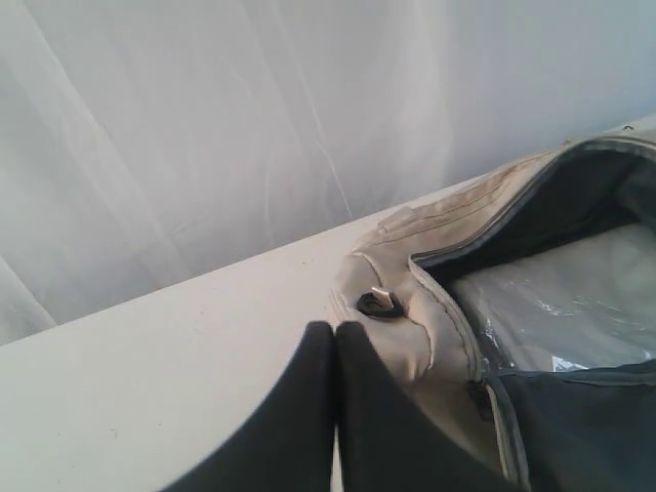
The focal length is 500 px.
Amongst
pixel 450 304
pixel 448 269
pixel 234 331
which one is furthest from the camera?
pixel 234 331

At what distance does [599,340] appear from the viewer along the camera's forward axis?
457mm

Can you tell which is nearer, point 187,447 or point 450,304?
point 450,304

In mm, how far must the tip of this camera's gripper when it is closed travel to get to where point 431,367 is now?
230

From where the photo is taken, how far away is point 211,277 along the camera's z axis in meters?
0.858

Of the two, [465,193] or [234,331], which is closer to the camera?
[465,193]

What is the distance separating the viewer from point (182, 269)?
888 millimetres

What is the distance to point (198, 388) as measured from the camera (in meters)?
0.627

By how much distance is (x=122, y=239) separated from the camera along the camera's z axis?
32.91 inches

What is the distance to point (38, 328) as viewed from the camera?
0.913 meters

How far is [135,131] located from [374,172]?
1.223ft

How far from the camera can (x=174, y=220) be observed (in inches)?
32.76

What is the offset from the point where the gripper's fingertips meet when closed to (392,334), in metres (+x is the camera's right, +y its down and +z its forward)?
(0.044, 0.046, 0.234)

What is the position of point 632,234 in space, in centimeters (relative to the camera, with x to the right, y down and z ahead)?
(33.4, 1.2, 55.5)

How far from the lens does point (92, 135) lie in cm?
73.3

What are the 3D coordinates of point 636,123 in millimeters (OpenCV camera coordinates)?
(503, -162, 828)

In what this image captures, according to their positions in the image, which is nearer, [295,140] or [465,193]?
[465,193]

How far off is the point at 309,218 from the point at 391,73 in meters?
0.276

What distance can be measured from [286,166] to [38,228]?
0.401 metres

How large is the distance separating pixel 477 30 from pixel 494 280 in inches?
15.02

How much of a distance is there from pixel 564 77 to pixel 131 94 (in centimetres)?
63.9

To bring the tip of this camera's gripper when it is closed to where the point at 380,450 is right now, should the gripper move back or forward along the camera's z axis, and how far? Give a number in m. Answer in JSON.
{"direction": "back", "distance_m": 0.052}

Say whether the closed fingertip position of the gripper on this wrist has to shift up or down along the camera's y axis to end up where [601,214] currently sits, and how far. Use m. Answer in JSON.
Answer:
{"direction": "up", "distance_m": 0.041}

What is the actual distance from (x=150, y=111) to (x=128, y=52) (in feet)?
0.271

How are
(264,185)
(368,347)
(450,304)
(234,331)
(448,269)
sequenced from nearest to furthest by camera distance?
1. (368,347)
2. (450,304)
3. (448,269)
4. (234,331)
5. (264,185)

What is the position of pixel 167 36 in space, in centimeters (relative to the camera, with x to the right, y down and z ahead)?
(-21.0, -24.7, 67.3)

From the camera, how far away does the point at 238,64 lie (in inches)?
27.77
